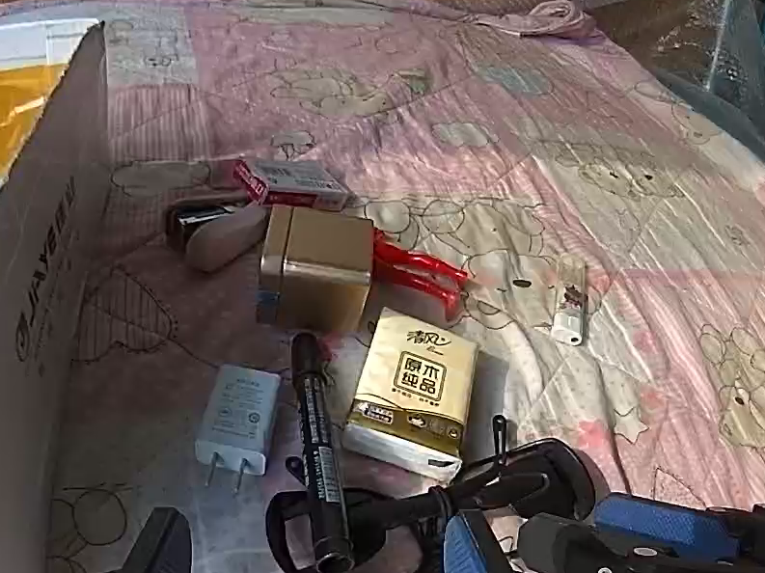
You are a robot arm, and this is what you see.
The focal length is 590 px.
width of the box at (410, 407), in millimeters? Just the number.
52
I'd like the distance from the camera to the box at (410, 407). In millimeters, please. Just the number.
263
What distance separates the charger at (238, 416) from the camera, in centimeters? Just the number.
25.5
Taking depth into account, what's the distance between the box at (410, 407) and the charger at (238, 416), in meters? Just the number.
0.076
